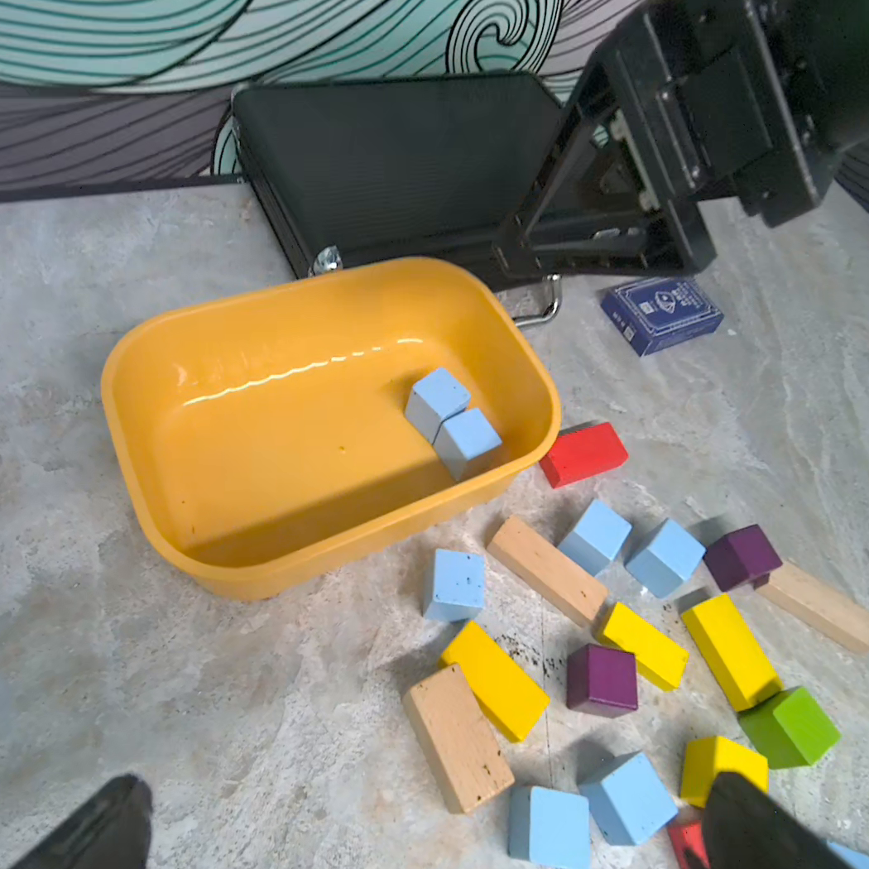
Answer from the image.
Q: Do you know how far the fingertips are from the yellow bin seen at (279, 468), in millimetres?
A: 283
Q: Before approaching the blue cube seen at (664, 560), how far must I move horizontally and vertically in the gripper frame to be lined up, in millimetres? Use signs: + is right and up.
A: 147, -112
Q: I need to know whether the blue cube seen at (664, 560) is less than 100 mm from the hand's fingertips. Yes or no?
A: No
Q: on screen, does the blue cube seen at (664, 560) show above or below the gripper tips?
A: Above
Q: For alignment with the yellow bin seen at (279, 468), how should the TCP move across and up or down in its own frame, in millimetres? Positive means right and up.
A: -94, -70
